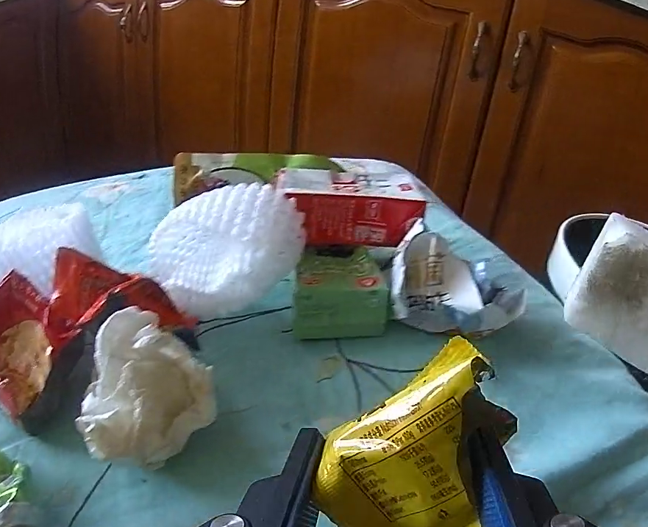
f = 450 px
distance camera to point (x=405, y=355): 242 millimeters.
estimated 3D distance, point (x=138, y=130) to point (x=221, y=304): 1171 millimeters.
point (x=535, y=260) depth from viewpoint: 847 millimeters.
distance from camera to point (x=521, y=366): 236 millimeters.
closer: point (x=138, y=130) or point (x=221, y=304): Point (x=221, y=304).
